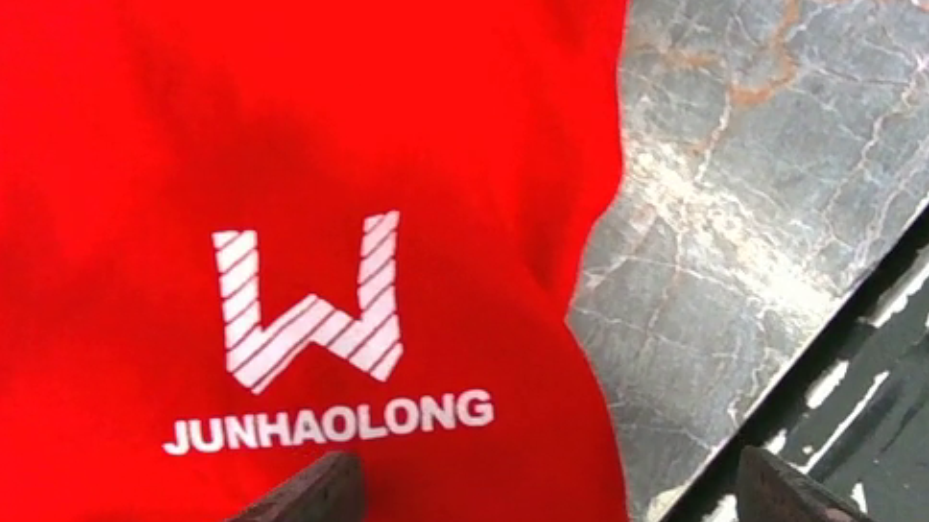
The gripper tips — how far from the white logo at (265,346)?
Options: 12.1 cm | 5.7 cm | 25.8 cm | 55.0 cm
5.7 cm
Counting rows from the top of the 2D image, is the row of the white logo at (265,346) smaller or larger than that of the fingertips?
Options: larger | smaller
smaller
